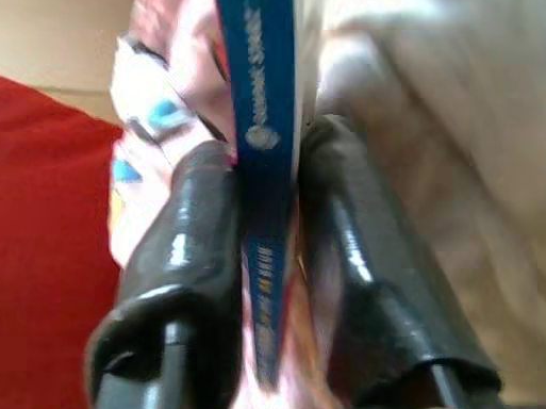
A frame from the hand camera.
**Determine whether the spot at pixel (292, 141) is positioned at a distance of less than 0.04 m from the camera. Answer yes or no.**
No.

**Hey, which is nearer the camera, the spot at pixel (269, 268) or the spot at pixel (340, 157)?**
The spot at pixel (340, 157).

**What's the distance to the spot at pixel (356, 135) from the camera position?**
0.084 m.

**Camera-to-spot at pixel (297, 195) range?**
0.081 m.

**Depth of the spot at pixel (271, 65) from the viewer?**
0.061 m.

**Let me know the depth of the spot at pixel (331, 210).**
0.067 m.

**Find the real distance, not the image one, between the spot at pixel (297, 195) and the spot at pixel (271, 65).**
0.027 m.

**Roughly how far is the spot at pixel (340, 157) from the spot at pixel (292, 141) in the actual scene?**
0.010 m.

